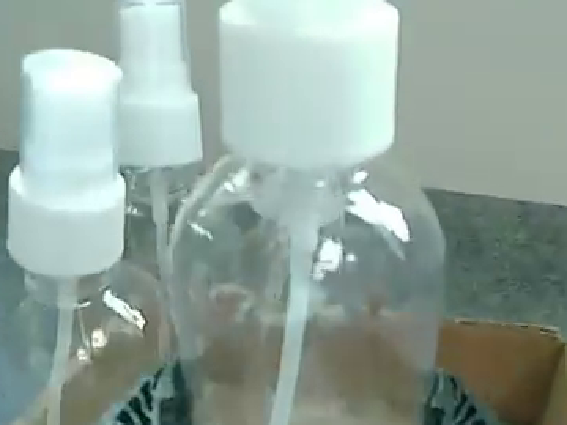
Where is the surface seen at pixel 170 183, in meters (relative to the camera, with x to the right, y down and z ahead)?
(-0.028, -0.007, 0.182)

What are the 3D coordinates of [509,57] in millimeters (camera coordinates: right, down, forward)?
(105, -72, 329)

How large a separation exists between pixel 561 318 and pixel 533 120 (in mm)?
107

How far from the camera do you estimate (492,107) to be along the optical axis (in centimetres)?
34.2

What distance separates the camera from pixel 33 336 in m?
0.156

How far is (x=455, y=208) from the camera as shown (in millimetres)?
353

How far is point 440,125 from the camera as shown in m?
0.355

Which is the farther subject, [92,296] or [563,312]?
[563,312]

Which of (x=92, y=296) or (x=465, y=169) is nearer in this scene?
(x=92, y=296)

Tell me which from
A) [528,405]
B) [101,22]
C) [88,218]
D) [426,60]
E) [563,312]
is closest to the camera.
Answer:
[88,218]

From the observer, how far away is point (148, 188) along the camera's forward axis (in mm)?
183

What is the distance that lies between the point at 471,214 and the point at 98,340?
0.763ft

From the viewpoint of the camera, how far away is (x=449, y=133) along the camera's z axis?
35.6cm

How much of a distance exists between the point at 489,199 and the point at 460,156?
0.086 ft

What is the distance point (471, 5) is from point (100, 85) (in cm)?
23.6

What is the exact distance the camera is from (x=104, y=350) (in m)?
0.160

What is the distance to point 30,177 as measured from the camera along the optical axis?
0.452 ft

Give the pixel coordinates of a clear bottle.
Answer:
[309,298]
